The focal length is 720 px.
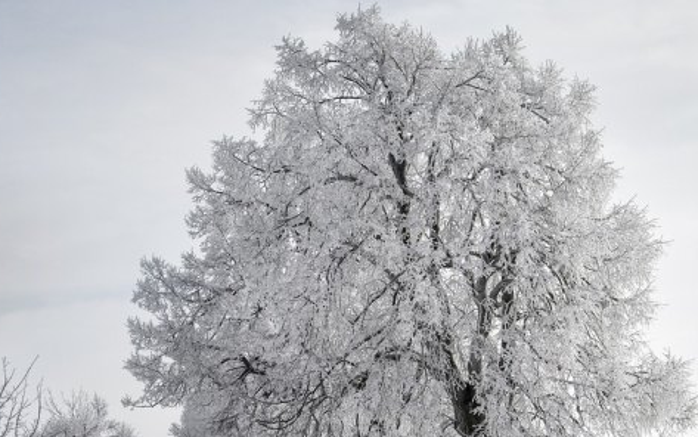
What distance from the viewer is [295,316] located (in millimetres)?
13857

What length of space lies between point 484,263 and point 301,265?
3679 millimetres

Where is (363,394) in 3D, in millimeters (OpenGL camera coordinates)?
(299, -3562, -14398)

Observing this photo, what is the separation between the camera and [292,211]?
15.4 meters

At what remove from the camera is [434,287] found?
1340 centimetres

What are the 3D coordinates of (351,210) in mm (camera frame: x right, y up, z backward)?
(46, 150, -14178)

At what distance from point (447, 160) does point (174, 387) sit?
27.5 ft

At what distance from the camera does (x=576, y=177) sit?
14993 mm

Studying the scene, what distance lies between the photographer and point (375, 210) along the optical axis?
47.6ft

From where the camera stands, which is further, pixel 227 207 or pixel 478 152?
pixel 227 207

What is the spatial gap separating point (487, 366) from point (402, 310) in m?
2.07

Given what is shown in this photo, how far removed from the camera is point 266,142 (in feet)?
53.5

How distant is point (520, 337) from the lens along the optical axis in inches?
548

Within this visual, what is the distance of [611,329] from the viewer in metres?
15.1

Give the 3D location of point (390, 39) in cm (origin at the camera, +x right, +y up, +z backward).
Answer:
(82, 364, -1517)

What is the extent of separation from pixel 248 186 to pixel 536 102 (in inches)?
250

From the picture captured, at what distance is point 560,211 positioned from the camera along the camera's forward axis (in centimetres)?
1447

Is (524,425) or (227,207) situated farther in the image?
(227,207)

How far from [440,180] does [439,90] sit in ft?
6.38

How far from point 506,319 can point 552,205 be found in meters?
2.41
